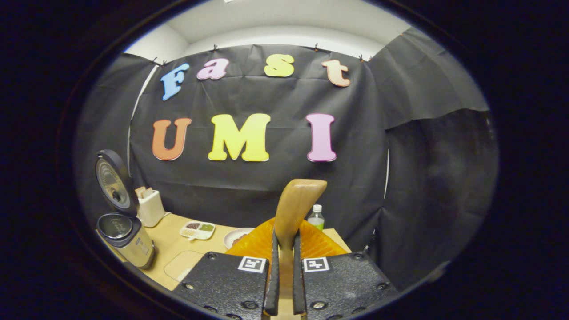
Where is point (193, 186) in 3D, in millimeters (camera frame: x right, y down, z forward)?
(-513, 151, 690)

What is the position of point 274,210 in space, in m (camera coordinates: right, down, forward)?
(-0.050, 0.296, 0.751)

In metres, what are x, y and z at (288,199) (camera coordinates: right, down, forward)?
(0.004, 0.028, 0.096)

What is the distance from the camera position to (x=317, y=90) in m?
0.738

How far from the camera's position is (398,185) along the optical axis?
0.618 m

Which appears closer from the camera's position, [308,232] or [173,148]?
[308,232]

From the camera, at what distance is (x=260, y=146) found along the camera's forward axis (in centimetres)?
74.1

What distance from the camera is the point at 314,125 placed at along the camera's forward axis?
731mm

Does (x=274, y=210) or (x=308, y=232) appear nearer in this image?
(x=308, y=232)

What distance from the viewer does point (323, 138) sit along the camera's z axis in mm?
729

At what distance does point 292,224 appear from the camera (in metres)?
0.096

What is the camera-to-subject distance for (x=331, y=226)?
0.743m

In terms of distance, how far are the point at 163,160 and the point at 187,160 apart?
19.7cm

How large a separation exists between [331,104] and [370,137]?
1.045ft

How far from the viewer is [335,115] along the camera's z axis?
2.389ft

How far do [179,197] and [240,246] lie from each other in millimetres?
853

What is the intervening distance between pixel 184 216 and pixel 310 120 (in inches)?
39.15

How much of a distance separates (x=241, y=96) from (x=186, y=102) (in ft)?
1.252

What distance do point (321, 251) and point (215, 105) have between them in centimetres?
88.7

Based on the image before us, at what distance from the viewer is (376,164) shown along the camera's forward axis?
2.356 feet
